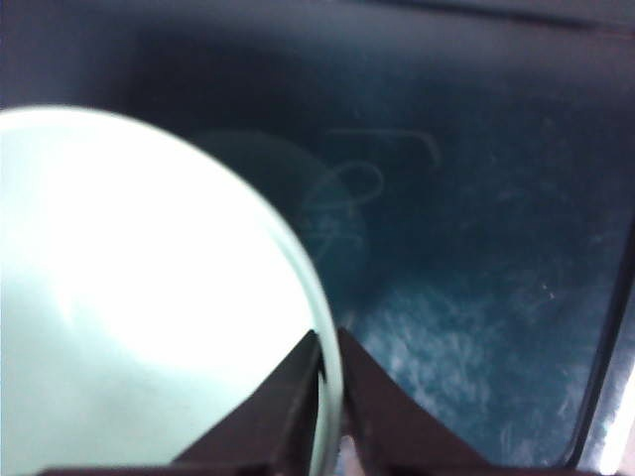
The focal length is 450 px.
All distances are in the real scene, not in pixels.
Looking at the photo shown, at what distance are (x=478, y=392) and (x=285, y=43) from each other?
0.12 m

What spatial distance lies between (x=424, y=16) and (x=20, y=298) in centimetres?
14.4

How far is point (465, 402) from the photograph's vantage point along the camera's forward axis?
145 millimetres

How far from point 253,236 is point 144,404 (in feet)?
0.22

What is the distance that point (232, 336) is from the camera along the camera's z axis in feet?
0.47

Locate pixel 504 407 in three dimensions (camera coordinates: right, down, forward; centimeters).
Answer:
(5.7, 5.4, 14.4)

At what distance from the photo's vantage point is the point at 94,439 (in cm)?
14.0

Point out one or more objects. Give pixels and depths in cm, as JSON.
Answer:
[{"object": "dark tray", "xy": [476, 248], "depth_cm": 13.7}]

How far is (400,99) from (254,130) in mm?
45

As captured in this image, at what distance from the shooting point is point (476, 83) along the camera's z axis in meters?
0.13

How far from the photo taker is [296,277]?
0.12 meters

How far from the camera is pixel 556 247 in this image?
0.439 ft

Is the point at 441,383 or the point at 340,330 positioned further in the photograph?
the point at 441,383

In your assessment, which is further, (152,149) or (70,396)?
(70,396)

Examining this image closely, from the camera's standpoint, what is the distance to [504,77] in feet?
0.42

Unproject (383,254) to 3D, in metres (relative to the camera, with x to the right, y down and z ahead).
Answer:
(0.018, 0.006, 0.140)

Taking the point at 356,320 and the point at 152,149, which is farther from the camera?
the point at 356,320

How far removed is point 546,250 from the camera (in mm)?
134
